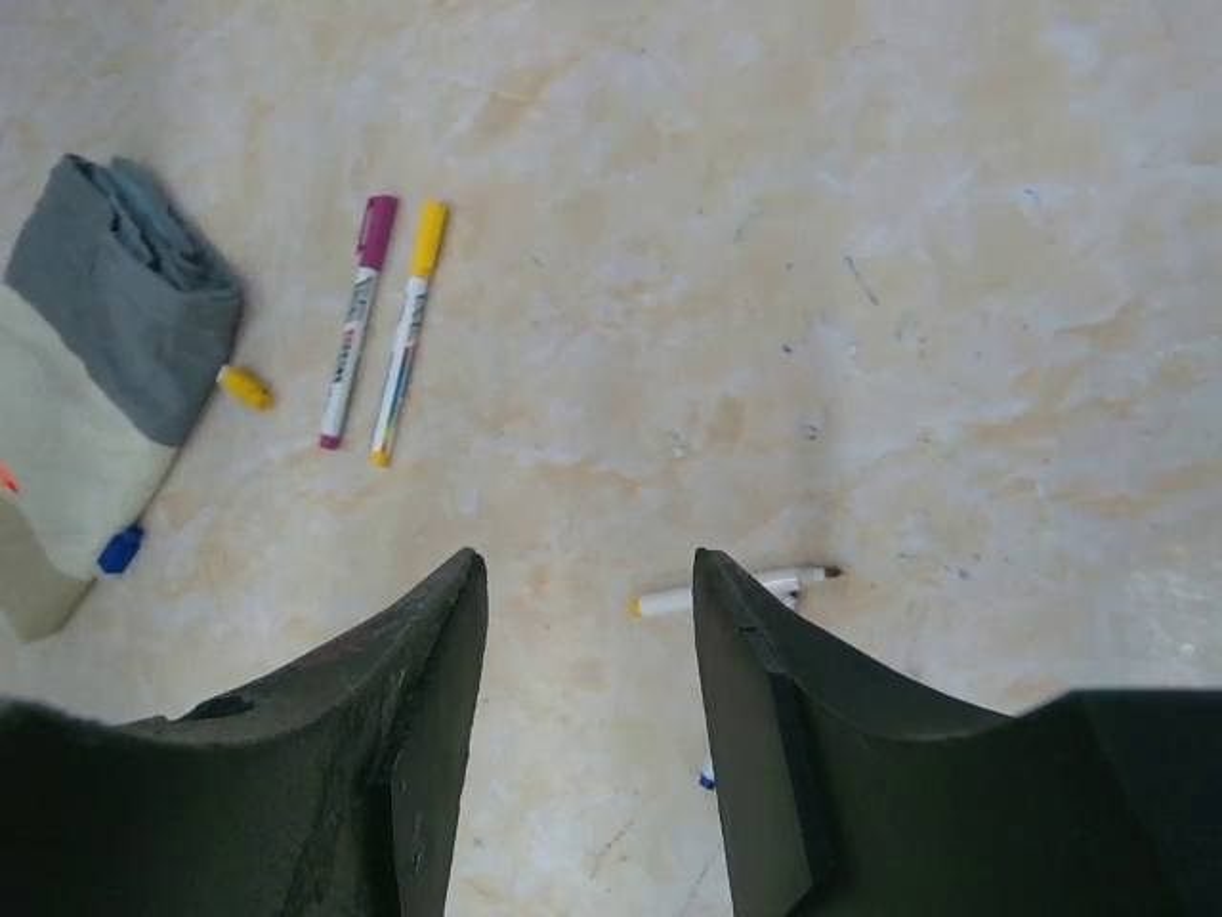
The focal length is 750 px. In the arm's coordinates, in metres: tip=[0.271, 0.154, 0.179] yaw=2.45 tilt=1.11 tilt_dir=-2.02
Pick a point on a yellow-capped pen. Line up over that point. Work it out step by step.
Yellow-capped pen: at (434, 211)
Where the gripper would land: (784, 585)
Error right in the picture ~ -0.167 m
Error up in the picture ~ 0.191 m
Picture right, in the arm's axes = (cos(yaw), sin(yaw)) = (cos(2.45), sin(2.45)) = (-0.770, 0.638)
Picture up, in the arm's axes = (-sin(yaw), cos(yaw)) = (-0.638, -0.770)
Move = error right * picture right + error up * picture up = -0.167 * (-0.770, 0.638) + 0.191 * (-0.638, -0.770) = (0.007, -0.254) m
Goal = tip + move = (0.271, 0.154) + (0.007, -0.254) = (0.278, -0.100) m
Length of the move = sqrt(0.007**2 + (-0.254)**2) = 0.254 m
Lined up already (within 0.02 m)? 0.254 >= 0.02, so no
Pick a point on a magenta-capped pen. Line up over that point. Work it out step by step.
Magenta-capped pen: at (379, 211)
Where the gripper would land: (784, 585)
Error right in the picture ~ -0.204 m
Error up in the picture ~ 0.200 m
Picture right, in the arm's axes = (cos(yaw), sin(yaw)) = (cos(2.45), sin(2.45)) = (-0.770, 0.638)
Picture up, in the arm's axes = (-sin(yaw), cos(yaw)) = (-0.638, -0.770)
Move = error right * picture right + error up * picture up = -0.204 * (-0.770, 0.638) + 0.200 * (-0.638, -0.770) = (0.029, -0.284) m
Goal = tip + move = (0.271, 0.154) + (0.029, -0.284) = (0.300, -0.130) m
Length of the move = sqrt(0.029**2 + (-0.284)**2) = 0.285 m
Lined up already (within 0.02 m)? 0.285 >= 0.02, so no
